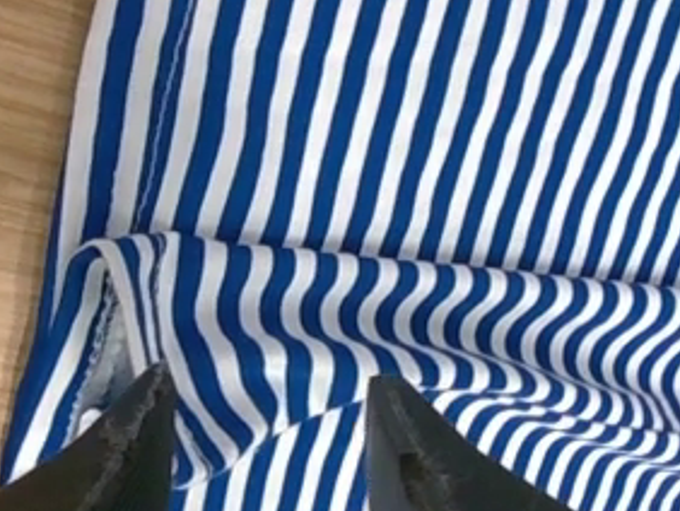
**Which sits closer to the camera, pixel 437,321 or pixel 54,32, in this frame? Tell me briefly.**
Pixel 54,32 is closer.

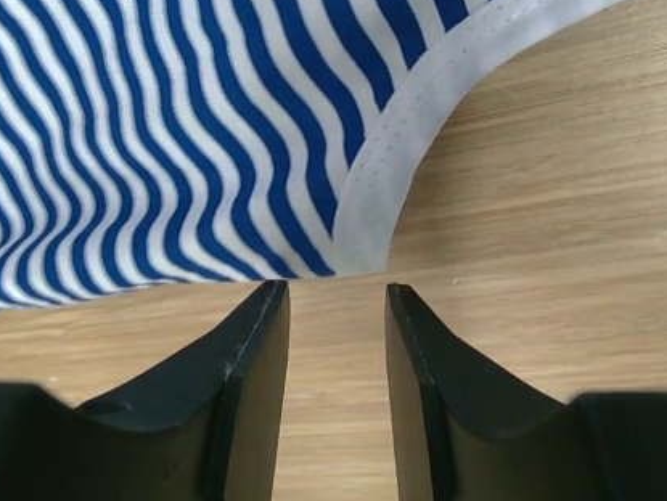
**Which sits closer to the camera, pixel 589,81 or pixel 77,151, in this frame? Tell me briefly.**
Pixel 589,81 is closer.

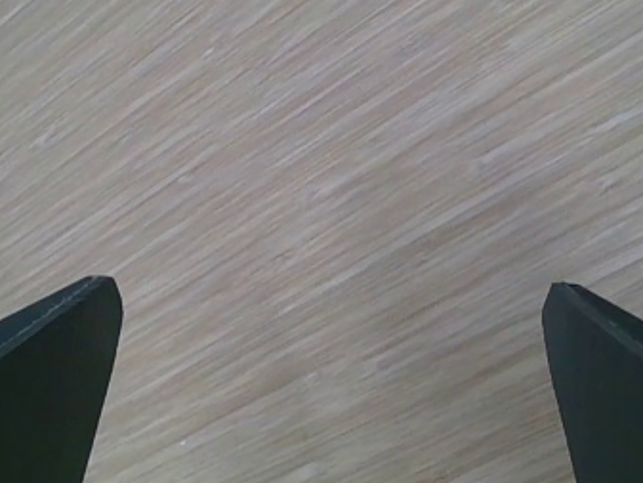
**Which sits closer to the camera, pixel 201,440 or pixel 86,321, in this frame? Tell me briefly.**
Pixel 86,321 is closer.

